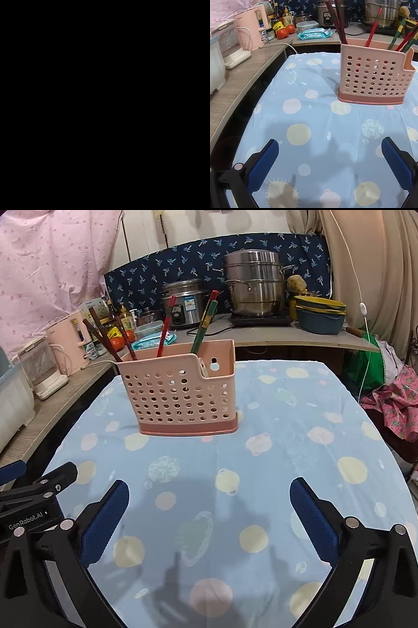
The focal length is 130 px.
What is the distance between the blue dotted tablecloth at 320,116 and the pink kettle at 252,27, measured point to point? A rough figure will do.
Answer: 603 millimeters
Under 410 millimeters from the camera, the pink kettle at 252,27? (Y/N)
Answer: N
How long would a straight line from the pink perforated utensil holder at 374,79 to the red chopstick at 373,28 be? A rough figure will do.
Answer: 119 millimeters
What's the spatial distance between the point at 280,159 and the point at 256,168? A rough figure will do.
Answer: 175 millimeters
